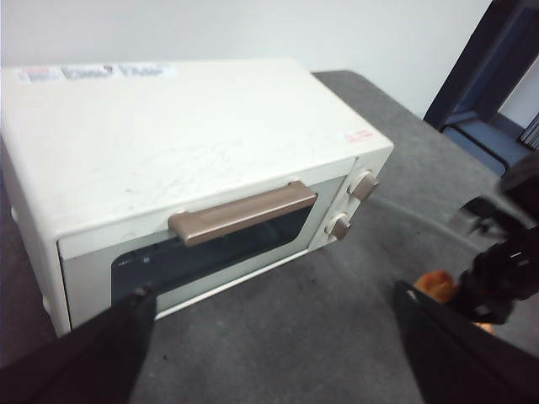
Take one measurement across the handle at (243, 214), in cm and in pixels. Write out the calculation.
Actual span ≈ 2.5 cm
Opposite edges: (239, 199), (247, 227)
Span in pixels = √((247 − 239)² + (227 − 199)²) = 29 px
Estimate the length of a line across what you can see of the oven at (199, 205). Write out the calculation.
Actual span ≈ 27.1 cm
Opposite edges: (193, 61), (204, 298)
Span in pixels = √((204 − 193)² + (298 − 61)²) = 237 px
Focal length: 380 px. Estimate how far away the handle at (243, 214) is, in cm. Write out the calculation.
Distance from the camera = focal length × actual span ÷ span in pixels = 380 × 2.5 ÷ 29 = 32.8 cm
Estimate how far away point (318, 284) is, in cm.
53.1
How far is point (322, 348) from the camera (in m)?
0.462
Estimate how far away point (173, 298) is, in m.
0.396
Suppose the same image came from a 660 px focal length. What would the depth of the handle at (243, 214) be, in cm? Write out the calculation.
Distance from the camera = focal length × actual span ÷ span in pixels = 660 × 2.5 ÷ 29 = 56.9 cm
